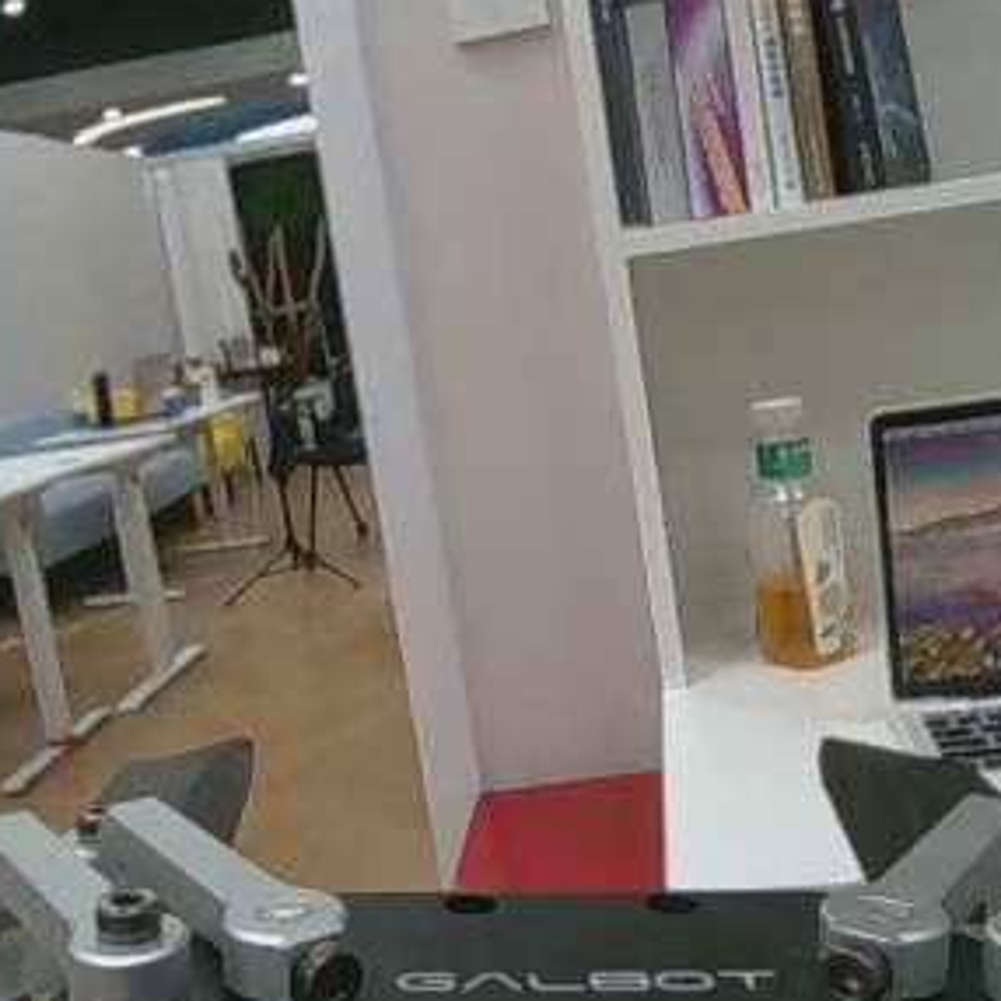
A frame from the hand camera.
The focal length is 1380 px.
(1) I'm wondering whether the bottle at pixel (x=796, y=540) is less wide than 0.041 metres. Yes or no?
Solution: no
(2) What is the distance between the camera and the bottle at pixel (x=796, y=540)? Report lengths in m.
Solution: 1.024
